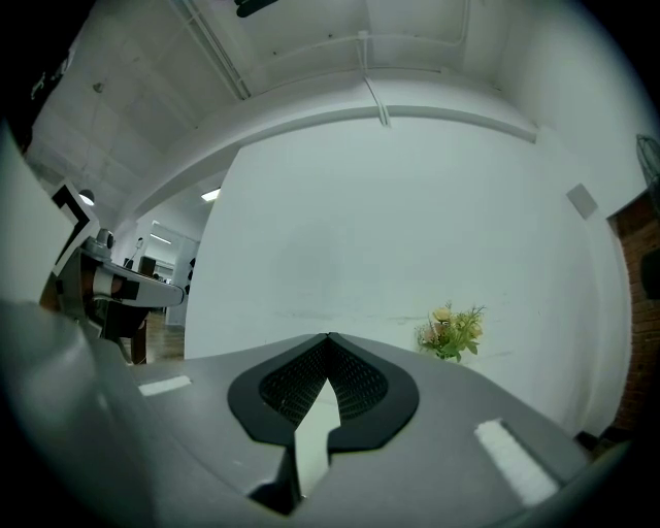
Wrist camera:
**Question:** I'm trying to tell which is farther from the camera, the spot at pixel <216, 258> or the flowers seen at <452, 332>.
**Answer:** the spot at pixel <216, 258>

**Question:** Checking: how far is the spot at pixel <209, 291> from my camera right now? I need it in cm.
**Answer:** about 60.7 cm

**Question:** which one closer to camera, the spot at pixel <245, 175> or the spot at pixel <467, 260>?
**Answer:** the spot at pixel <467, 260>

**Question:** Who is nearer to the camera, the spot at pixel <392, 174> or the spot at pixel <435, 343>?
**Answer:** the spot at pixel <435, 343>

